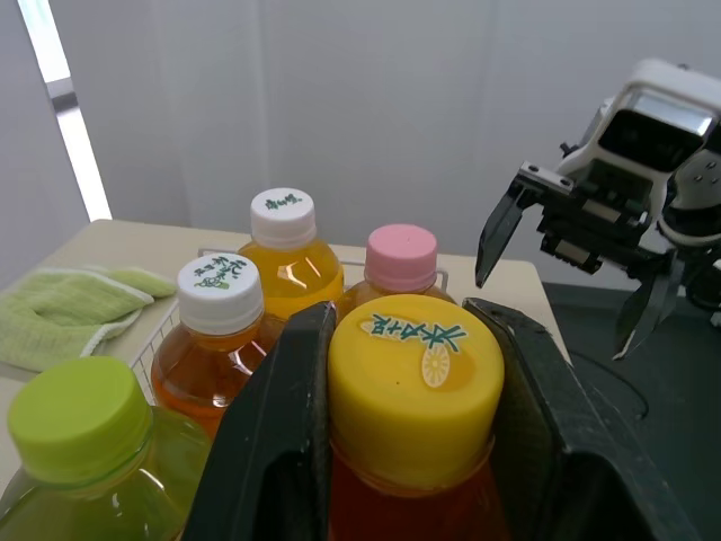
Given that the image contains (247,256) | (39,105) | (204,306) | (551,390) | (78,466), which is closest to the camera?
(551,390)

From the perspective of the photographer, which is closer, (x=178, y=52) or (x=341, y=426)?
(x=341, y=426)

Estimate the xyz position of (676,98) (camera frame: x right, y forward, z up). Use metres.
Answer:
(0.135, 0.189, 0.074)

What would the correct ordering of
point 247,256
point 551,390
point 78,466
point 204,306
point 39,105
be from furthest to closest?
point 39,105 → point 247,256 → point 204,306 → point 78,466 → point 551,390

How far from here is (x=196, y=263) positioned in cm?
16.6

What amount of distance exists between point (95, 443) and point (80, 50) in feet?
3.167

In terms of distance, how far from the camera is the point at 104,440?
10.8 cm

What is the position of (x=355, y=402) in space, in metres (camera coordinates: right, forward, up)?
(-0.001, 0.070, -0.021)

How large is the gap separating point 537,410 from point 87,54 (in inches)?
40.49

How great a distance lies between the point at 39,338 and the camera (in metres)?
0.463

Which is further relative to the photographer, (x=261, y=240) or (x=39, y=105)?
(x=39, y=105)

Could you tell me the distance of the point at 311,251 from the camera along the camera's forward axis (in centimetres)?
21.5

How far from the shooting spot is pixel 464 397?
69mm

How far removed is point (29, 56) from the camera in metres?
0.745

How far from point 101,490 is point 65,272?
20.04 inches

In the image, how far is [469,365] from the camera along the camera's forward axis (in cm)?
7.4

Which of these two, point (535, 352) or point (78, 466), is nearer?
point (535, 352)

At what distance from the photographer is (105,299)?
0.517 metres

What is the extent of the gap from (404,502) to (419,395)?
22 millimetres

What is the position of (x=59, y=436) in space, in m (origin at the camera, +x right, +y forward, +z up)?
(-0.072, 0.103, -0.040)

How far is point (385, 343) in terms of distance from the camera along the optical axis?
0.079m

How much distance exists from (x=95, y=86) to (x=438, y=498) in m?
1.018

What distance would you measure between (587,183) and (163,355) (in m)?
0.225
